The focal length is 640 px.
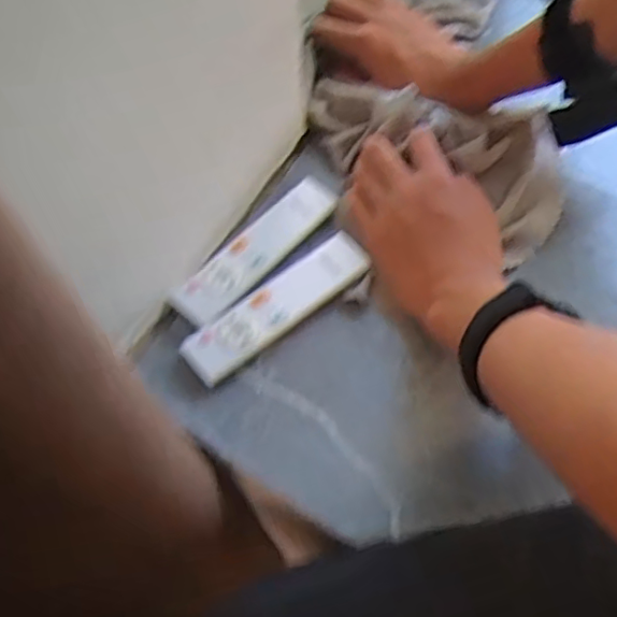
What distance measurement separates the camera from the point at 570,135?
0.47m

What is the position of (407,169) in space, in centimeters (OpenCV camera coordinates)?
(7.0, -9.8, 44.8)

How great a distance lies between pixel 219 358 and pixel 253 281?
6.3cm

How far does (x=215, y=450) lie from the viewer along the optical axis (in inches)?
15.63

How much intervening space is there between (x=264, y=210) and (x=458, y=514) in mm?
248

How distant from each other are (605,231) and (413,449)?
21.5 centimetres

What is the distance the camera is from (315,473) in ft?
1.28

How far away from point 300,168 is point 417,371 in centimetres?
18.3

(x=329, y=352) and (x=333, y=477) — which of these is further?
(x=329, y=352)

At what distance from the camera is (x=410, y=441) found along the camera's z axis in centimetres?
39.8

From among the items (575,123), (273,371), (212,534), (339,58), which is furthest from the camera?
(339,58)

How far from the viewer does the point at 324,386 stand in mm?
417

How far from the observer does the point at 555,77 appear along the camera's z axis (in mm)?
454

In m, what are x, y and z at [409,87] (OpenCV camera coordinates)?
(0.072, -0.159, 0.461)

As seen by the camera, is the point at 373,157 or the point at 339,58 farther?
the point at 339,58

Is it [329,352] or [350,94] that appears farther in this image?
[350,94]

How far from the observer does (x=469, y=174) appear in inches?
18.62

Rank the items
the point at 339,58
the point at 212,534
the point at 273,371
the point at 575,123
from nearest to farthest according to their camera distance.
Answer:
the point at 212,534
the point at 273,371
the point at 575,123
the point at 339,58

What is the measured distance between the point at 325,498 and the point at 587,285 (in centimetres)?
23.0

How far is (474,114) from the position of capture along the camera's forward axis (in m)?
0.49

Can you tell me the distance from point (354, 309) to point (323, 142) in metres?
0.14

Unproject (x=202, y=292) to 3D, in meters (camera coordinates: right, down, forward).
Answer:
(-0.072, -0.011, 0.437)

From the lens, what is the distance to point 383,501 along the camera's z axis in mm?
377
